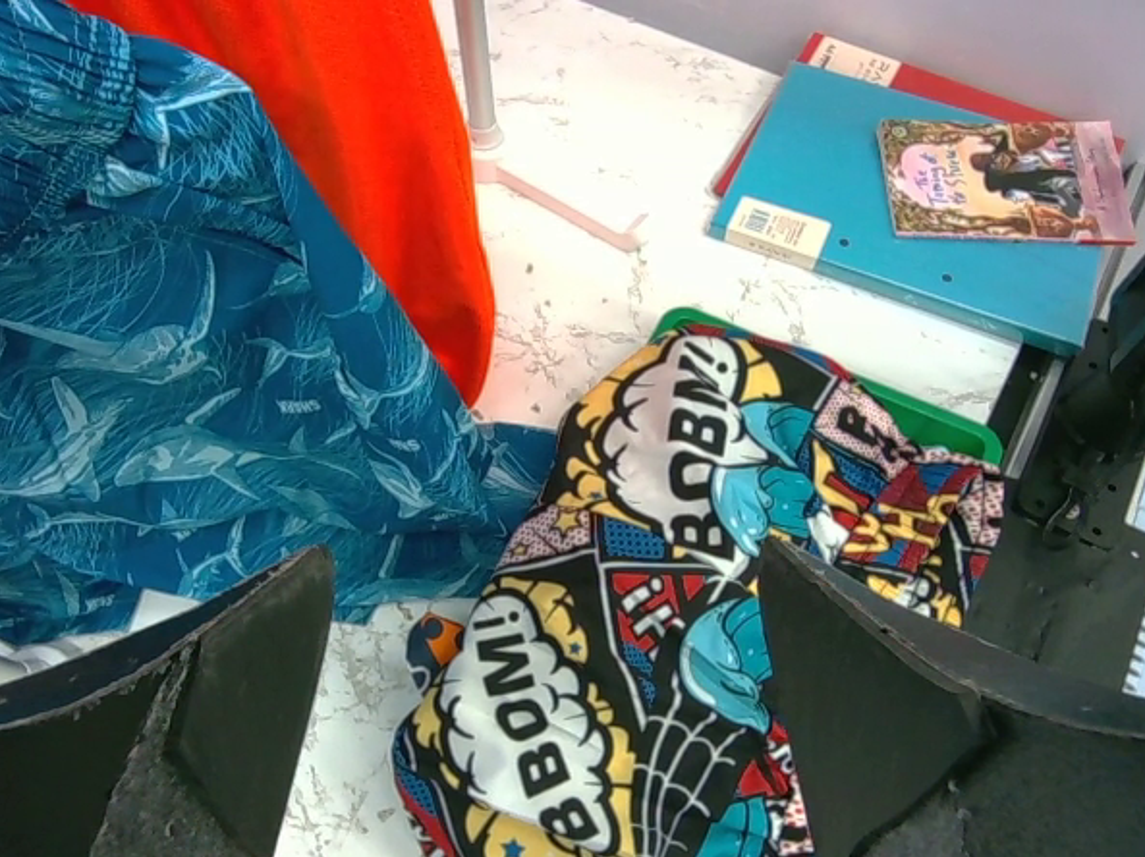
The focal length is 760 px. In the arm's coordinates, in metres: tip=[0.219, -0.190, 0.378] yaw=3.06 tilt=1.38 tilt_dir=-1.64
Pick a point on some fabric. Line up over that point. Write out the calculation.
Fabric: at (593, 763)
Spot straight below the gripper: (575, 751)
Gap right in the image ≈ 0.008 m
Gap up in the image ≈ -0.005 m
Image right, in the arm's axes = (cos(yaw), sin(yaw)) = (cos(3.06), sin(3.06)) = (-0.997, 0.082)
Image up, in the arm's axes = (-sin(yaw), cos(yaw)) = (-0.082, -0.997)
Move = gap right × image right + gap up × image up = 0.008 × (-0.997, 0.082) + (-0.005) × (-0.082, -0.997) = (-0.008, 0.006) m
New position = tip + move = (0.219, -0.190) + (-0.008, 0.006) = (0.211, -0.184) m
Length of the move = √((-0.008)² + 0.006²) = 0.010 m
Lined up already (within 0.02 m)? 0.010 < 0.02, so yes
